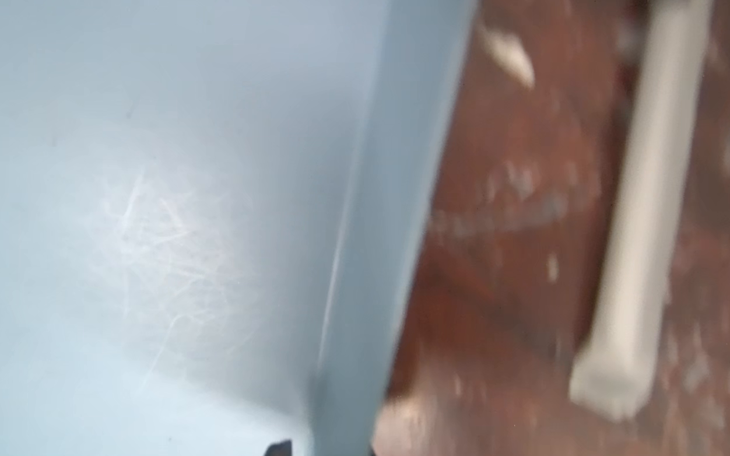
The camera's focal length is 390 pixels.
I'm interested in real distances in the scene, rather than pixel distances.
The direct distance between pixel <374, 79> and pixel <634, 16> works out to six centimetres.
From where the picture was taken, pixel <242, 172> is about nine centimetres away.
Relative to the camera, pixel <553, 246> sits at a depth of ten centimetres.
